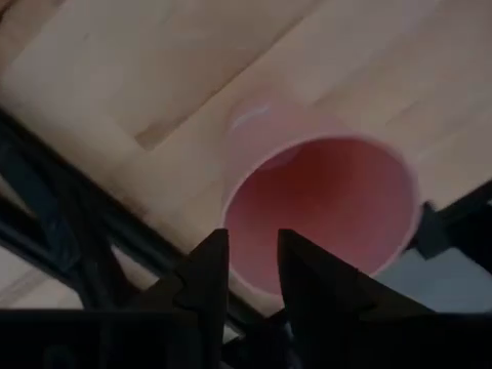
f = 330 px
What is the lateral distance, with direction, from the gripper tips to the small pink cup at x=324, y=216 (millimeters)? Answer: Close to 44 millimeters to the right.
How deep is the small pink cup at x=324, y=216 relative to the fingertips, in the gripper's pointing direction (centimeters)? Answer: Around 6.6 centimeters forward.
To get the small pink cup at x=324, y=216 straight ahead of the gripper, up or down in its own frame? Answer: The gripper should go down.
